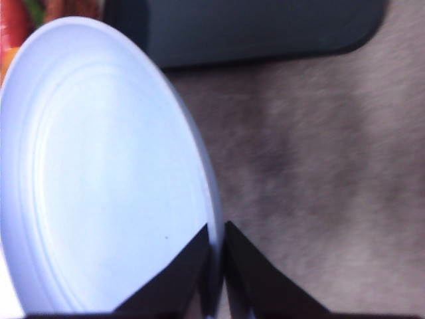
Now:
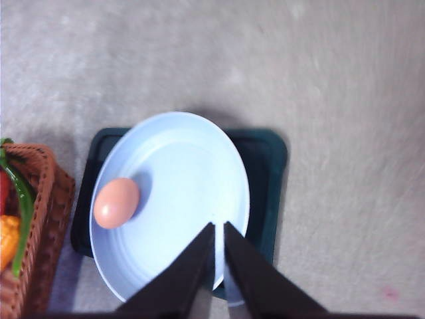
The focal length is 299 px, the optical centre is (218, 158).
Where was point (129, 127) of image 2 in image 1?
out of view
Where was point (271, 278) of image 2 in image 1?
on the gripper
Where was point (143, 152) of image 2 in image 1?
out of view
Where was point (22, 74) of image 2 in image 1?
out of view
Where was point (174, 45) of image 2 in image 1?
out of view
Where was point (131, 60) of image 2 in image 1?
out of view
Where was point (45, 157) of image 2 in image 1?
out of view
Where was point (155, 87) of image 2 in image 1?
out of view
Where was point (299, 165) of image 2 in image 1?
out of view
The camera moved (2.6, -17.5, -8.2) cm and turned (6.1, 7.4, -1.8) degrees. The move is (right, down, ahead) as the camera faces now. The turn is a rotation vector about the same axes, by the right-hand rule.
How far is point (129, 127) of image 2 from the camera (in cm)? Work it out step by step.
Same point in image 1: out of view, so can't triangulate
Depth by eye ~ 38.6 cm
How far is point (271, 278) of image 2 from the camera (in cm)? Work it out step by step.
Same point in image 1: it moves with the camera, so can't triangulate
Depth by eye ~ 7.9 cm
